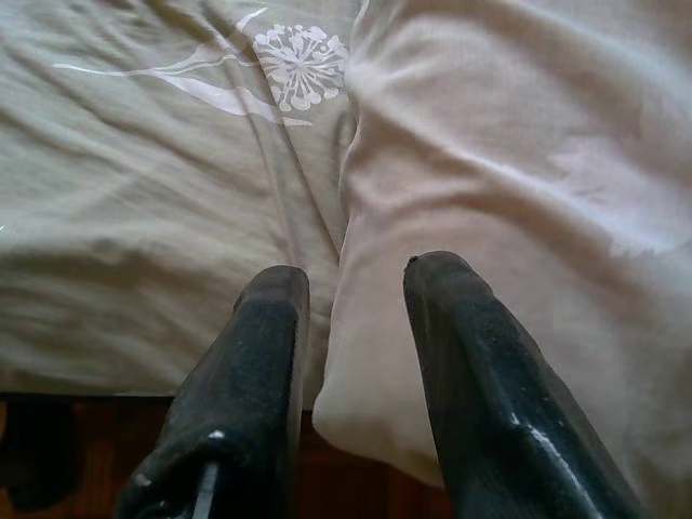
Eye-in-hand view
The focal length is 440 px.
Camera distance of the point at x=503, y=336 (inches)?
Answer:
2.5
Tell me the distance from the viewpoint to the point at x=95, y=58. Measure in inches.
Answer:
10.3
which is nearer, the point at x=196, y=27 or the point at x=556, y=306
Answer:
point at x=556, y=306
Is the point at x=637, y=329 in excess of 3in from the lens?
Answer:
yes
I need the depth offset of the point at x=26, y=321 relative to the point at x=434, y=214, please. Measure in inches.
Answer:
3.4
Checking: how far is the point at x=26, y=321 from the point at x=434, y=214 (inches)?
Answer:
9.8
